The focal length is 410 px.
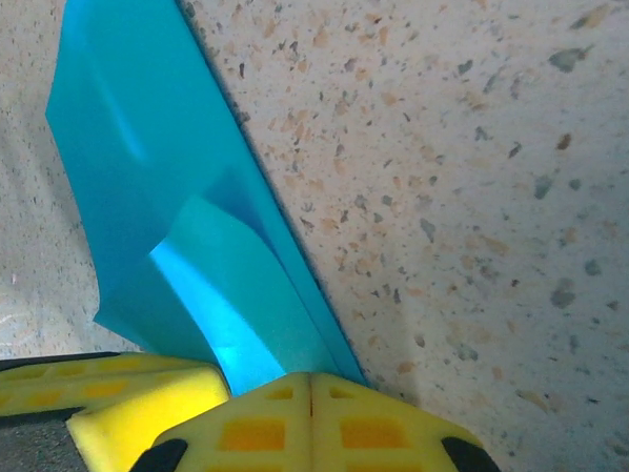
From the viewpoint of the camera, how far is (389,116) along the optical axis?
3.08 inches

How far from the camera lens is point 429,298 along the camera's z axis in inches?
2.98

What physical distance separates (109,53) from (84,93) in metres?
0.03

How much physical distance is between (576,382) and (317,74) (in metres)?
0.07

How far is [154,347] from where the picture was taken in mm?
132

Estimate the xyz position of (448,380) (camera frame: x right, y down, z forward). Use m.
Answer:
(0.024, 0.026, 0.074)

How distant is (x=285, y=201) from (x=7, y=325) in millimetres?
270

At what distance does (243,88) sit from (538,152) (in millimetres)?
70

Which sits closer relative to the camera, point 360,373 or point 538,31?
point 538,31

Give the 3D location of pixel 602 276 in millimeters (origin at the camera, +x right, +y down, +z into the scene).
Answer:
(41, 6, 59)

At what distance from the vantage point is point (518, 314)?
0.217ft

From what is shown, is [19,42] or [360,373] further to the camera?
[19,42]

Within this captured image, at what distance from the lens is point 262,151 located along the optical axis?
0.10 m

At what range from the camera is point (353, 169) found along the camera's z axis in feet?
0.28

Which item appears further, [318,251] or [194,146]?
[194,146]

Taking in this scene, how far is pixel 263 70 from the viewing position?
0.324 ft

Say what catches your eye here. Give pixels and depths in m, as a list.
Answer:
- paper (128, 175): 0.141 m

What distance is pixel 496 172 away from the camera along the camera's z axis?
0.07m
